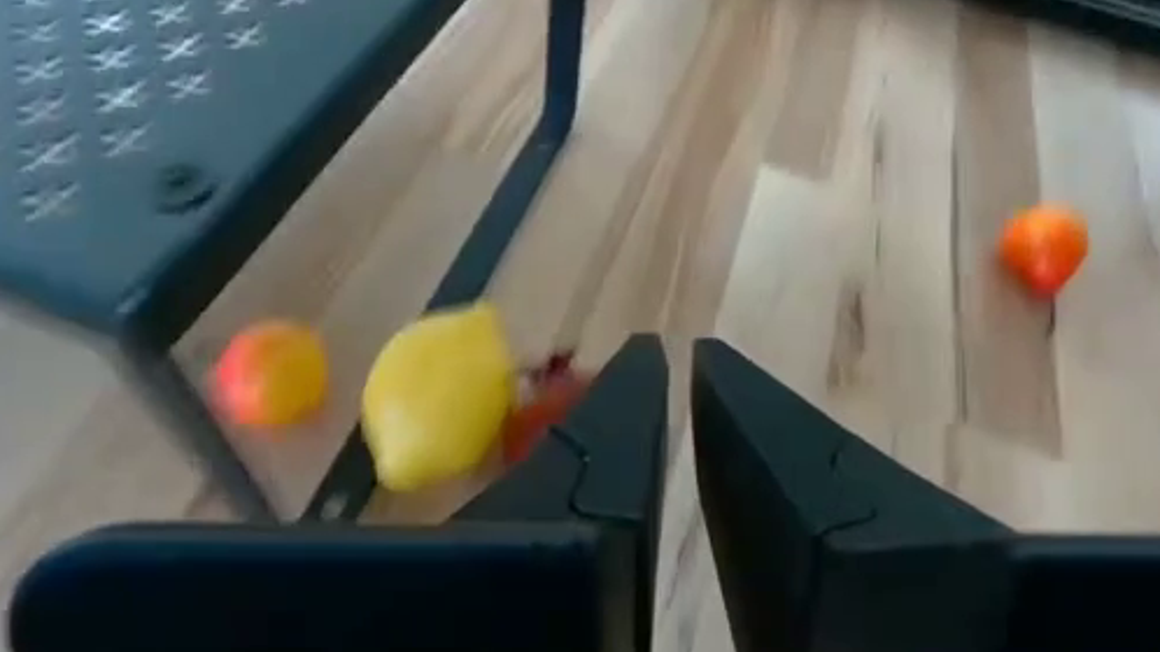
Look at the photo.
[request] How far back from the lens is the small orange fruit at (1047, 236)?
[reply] 30.5 cm
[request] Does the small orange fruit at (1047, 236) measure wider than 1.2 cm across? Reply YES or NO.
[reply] YES
